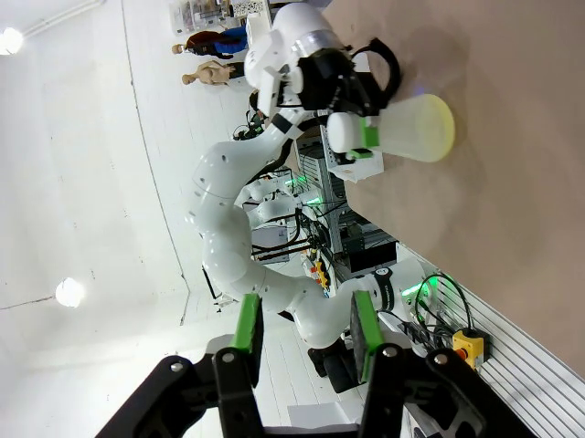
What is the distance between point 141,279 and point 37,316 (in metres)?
2.159

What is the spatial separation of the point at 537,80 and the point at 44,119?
4.803 meters

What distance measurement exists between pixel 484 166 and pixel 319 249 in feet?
6.036

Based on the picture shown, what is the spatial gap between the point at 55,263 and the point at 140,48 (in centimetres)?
316.0

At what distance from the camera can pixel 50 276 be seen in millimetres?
3859

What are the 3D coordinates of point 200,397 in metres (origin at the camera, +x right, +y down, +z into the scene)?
(-0.031, 0.058, 0.095)

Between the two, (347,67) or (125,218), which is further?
(125,218)

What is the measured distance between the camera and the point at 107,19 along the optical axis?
3.135m

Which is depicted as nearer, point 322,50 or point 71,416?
point 322,50

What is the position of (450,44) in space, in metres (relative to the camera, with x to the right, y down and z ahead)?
(0.218, -0.251, 0.383)

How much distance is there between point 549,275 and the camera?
31.1cm

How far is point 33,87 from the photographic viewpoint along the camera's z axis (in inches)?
122.21

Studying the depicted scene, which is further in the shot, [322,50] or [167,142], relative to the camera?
[167,142]

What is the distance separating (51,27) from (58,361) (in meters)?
4.487

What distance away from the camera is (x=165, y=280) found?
14.258 ft

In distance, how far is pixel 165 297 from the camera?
4.481 m

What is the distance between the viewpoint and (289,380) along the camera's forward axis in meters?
3.144

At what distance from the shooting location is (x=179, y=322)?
405.9 centimetres

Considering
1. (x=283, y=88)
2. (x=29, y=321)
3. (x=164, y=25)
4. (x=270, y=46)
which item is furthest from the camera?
(x=29, y=321)

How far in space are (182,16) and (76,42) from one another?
57.47 inches

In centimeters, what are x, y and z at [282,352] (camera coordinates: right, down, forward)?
(-14.0, 144.8, 347.7)

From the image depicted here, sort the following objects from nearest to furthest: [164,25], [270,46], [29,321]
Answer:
[270,46], [164,25], [29,321]

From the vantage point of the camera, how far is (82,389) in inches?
119.93
